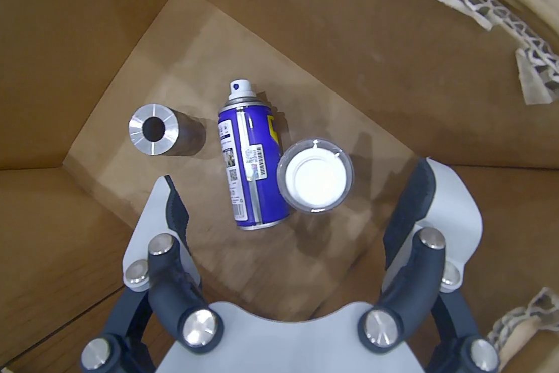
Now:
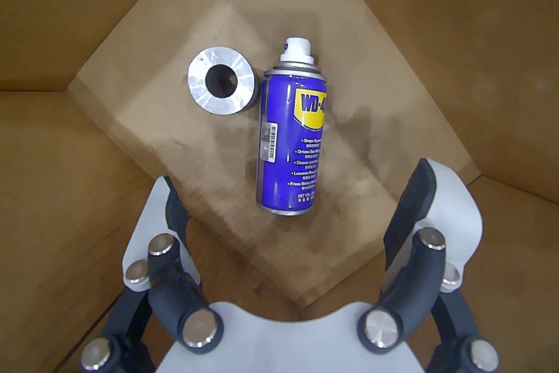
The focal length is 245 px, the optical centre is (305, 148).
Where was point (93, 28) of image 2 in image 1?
[74, 115]
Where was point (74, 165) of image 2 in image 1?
[58, 218]
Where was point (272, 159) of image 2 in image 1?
moved
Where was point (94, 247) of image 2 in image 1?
[63, 276]
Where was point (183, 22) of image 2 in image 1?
[140, 96]
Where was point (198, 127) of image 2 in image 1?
[160, 175]
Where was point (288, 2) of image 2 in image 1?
[214, 63]
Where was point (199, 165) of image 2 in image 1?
hidden
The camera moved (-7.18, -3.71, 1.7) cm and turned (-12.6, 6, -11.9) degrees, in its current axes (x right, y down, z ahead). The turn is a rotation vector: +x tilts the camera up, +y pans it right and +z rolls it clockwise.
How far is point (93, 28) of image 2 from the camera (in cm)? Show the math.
Match in image 1: (74, 115)
Lens distortion: too large to triangulate
Depth by eye ≈ 15.9 cm
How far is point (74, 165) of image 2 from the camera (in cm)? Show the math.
Match in image 1: (58, 218)
Lens distortion: too large to triangulate
Depth by eye ≈ 14.7 cm
